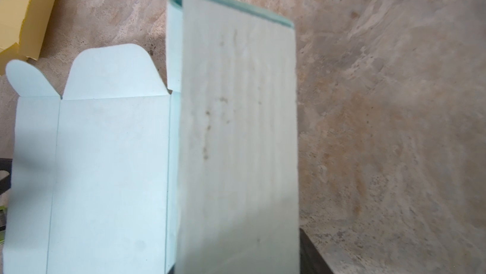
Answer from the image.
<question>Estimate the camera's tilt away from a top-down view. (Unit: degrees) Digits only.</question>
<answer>22</answer>
